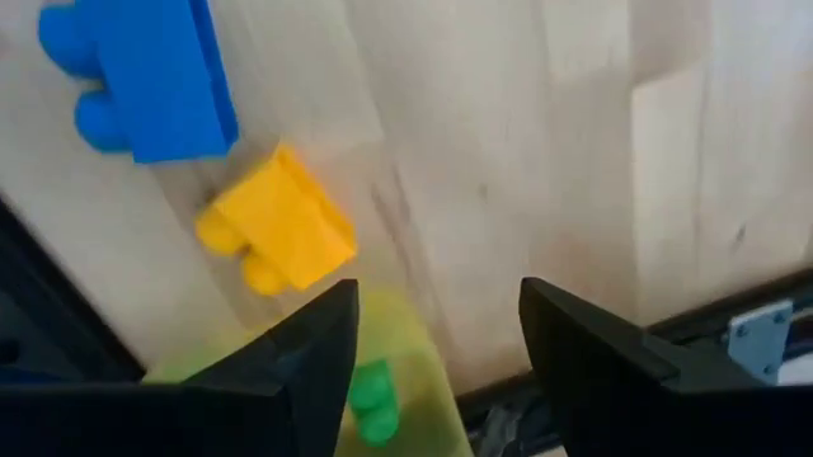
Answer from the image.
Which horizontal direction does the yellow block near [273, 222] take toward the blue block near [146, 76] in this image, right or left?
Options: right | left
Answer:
left
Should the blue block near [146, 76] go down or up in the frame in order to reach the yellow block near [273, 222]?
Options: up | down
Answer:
down
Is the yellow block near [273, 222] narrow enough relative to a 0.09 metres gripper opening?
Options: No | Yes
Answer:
Yes
